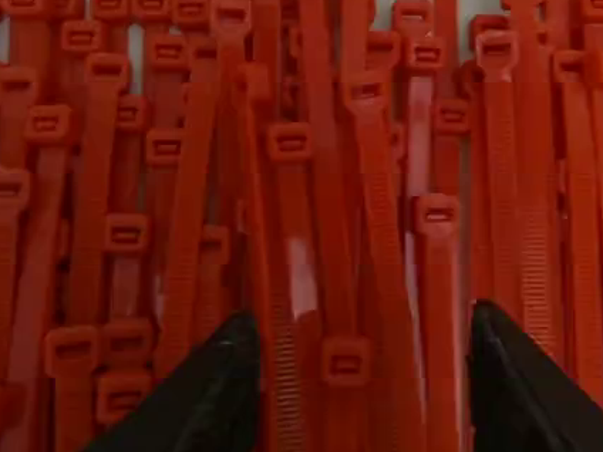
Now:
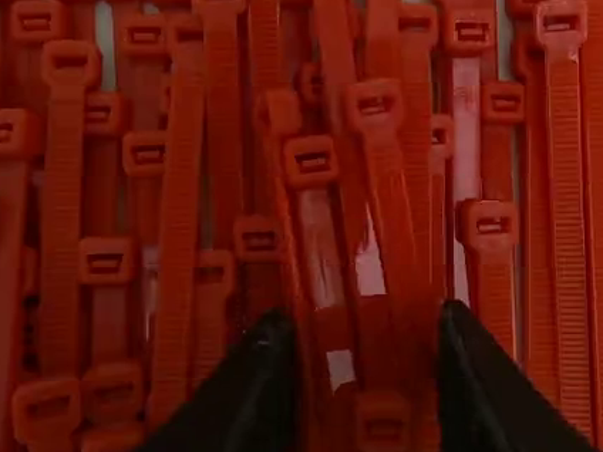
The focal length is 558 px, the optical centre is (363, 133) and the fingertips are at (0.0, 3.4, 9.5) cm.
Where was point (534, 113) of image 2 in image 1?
[477, 124]
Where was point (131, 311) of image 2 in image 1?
[144, 276]
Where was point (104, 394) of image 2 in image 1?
[119, 342]
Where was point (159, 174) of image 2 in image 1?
[175, 163]
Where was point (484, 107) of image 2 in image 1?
[435, 117]
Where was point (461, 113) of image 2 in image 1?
[415, 121]
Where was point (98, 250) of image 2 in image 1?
[121, 224]
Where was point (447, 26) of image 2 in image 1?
[407, 50]
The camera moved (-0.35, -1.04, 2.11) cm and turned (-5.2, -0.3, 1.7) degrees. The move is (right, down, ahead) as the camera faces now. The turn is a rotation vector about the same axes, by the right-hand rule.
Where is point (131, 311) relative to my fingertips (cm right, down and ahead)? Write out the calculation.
In image 1: (144, 276)
Lens distortion: small
Without the rotation = (144, 276) rotated by (5.2, 0.3, -1.7) degrees = (155, 229)
Disparity in y = 229 − 311 = -82 px
Pixels from centre = 229 − 133 = 96 px
Depth = (focal length × move down − pixels from centre × move ahead) ÷ disparity = (558 × (-1.04) − 96 × 2.11) ÷ (-82) = (-580.32 − 202.56) ÷ (-82) = -782.88 ÷ (-82) = 9.5 cm
Right of the camera = (x − centre x) × depth ÷ focal length = (131 − 363) × 9.5 ÷ 558 = -3.9 cm
Down from the camera = (y − centre y) × depth ÷ focal length = (311 − 133) × 9.5 ÷ 558 = 3.0 cm
Offset = (right, down, depth) − fingertips = (-3.9, 3.0, 9.5) − (0.0, 3.4, 9.5) = (-3.9, -0.4, 0.0) cm
Between the fingers? maybe
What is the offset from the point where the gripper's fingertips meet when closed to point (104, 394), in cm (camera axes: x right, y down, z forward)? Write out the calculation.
In image 1: (119, 342)
Lens distortion: small
Without the rotation = (119, 342) rotated by (5.2, 0.3, -1.7) degrees = (135, 292)
Disparity in y = 292 − 394 = -102 px
Pixels from centre = 292 − 133 = 159 px
Depth = (focal length × move down − pixels from centre × move ahead) ÷ disparity = (558 × (-1.04) − 159 × 2.11) ÷ (-102) = (-580.32 − 335.49) ÷ (-102) = -915.81 ÷ (-102) = 9.0 cm
Right of the camera = (x − centre x) × depth ÷ focal length = (104 − 363) × 9.0 ÷ 558 = -4.2 cm
Down from the camera = (y − centre y) × depth ÷ focal length = (394 − 133) × 9.0 ÷ 558 = 4.2 cm
Offset = (right, down, depth) − fingertips = (-4.2, 4.2, 9.0) − (0.0, 3.4, 9.5) = (-4.2, 0.8, -0.5) cm
Between the fingers? maybe
